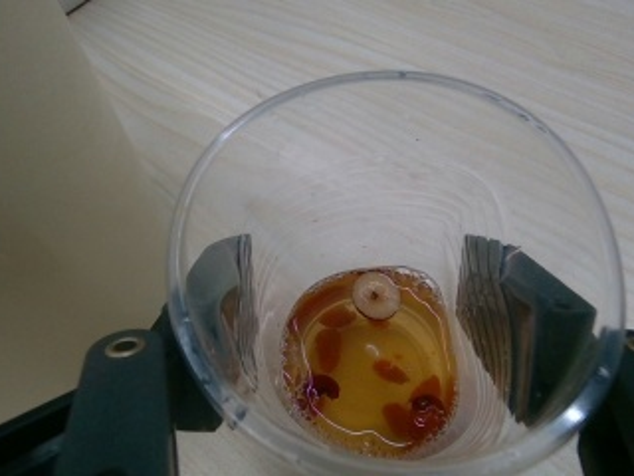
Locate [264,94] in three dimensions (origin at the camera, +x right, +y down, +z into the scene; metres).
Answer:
(-0.029, -0.078, 0.235)

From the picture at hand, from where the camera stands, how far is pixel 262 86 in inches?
9.39

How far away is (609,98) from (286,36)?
0.181 meters

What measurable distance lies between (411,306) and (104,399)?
3.85 inches

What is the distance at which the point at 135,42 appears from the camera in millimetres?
271

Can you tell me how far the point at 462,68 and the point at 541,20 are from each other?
6.8cm

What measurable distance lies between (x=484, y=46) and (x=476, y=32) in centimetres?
1.4

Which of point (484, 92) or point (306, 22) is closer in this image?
point (484, 92)

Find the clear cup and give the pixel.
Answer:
(395, 268)

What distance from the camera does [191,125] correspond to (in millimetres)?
225

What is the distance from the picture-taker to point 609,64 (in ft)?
0.753

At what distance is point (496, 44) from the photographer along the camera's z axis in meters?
0.245

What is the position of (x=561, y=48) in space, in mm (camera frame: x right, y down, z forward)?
(138, -106, 240)

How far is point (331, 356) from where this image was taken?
0.416ft

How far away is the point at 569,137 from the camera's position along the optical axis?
0.666 ft

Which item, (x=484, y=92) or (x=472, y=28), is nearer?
(x=484, y=92)

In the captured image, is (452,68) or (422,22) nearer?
(452,68)

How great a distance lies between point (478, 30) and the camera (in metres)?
0.253
